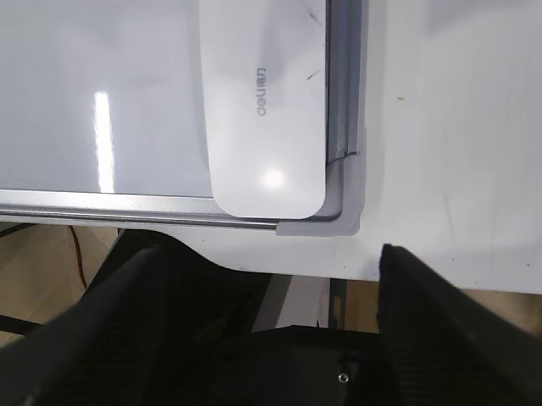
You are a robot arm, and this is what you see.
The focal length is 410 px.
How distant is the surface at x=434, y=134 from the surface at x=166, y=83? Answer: 15.7cm
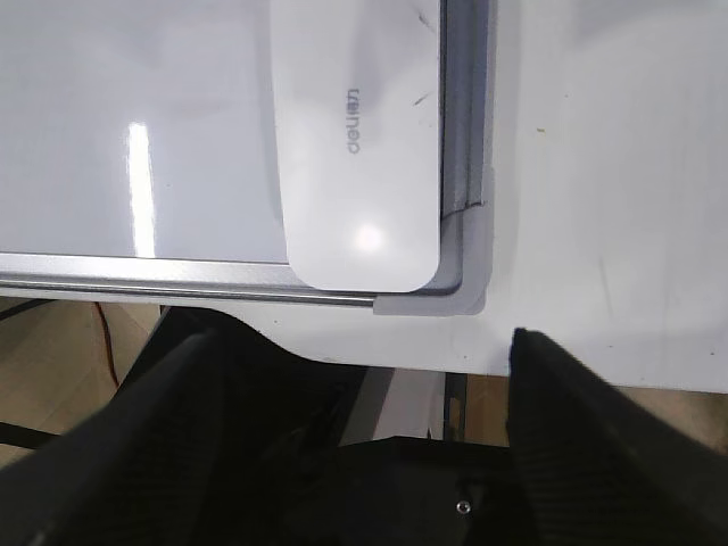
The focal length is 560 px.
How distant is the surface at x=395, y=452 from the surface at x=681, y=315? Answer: 15.2cm
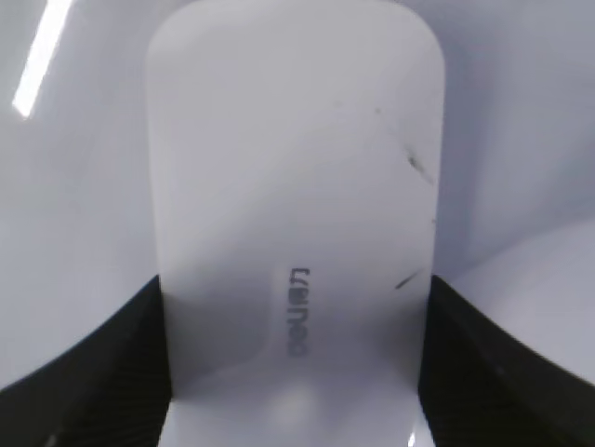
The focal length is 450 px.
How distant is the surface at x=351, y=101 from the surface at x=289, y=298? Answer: 4.4cm
